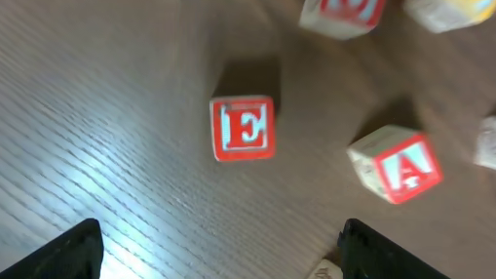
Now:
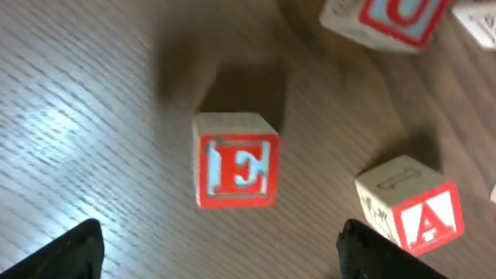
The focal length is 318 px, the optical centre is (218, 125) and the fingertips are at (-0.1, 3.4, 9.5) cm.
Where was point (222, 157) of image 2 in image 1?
[231, 118]
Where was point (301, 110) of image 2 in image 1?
[294, 93]
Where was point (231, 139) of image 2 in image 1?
[237, 103]
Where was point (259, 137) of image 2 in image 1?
[258, 101]
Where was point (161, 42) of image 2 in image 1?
[181, 48]
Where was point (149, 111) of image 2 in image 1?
[175, 100]
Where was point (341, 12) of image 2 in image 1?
[310, 10]
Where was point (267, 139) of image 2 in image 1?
[264, 102]
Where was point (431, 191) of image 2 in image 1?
[405, 142]
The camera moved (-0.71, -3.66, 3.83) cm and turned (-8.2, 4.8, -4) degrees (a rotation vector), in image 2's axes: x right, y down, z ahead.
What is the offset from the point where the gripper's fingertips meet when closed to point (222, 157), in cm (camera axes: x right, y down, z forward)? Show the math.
Match in image 1: (231, 118)
Lens distortion: small
With the camera's turn undone = (231, 118) rotated by (8.2, -4.8, 4) degrees = (206, 72)
Shift in y = 72 - 157 = -85 px
Pixels from centre = 72 - 125 = -53 px
Depth = (focal length * move down - pixels from centre * move ahead) / shift = (318 * (-3.66) - (-53) * 3.83) / (-85) = (-1163.88 - (-202.99)) / (-85) = -960.89 / (-85) = 11.3 cm
Right of the camera = (x - centre x) * depth / focal length = (222 - 218) * 11.3 / 318 = 0.1 cm
Down from the camera = (y - centre y) * depth / focal length = (157 - 125) * 11.3 / 318 = 1.1 cm
From the fingertips = (right, down, depth) - fingertips = (0.1, 1.1, 11.3) - (-0.1, 3.4, 9.5) = (0.2, -2.3, 1.8) cm
Would the fingertips close on that exact spot? no
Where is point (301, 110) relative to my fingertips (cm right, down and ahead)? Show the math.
Match in image 1: (294, 93)
Lens distortion: small
With the camera's turn undone = (294, 93) rotated by (8.2, -4.8, 4) degrees = (271, 52)
Shift in y = 52 - 110 = -58 px
Pixels from centre = 52 - 125 = -73 px
Depth = (focal length * move down - pixels from centre * move ahead) / shift = (318 * (-3.66) - (-73) * 3.83) / (-58) = (-1163.88 - (-279.59)) / (-58) = -884.29 / (-58) = 15.2 cm
Right of the camera = (x - centre x) * depth / focal length = (301 - 218) * 15.2 / 318 = 4.0 cm
Down from the camera = (y - centre y) * depth / focal length = (110 - 125) * 15.2 / 318 = -0.7 cm
From the fingertips = (right, down, depth) - fingertips = (4.0, -0.7, 15.2) - (-0.1, 3.4, 9.5) = (4.1, -4.1, 5.7) cm
Would the fingertips close on that exact spot? no
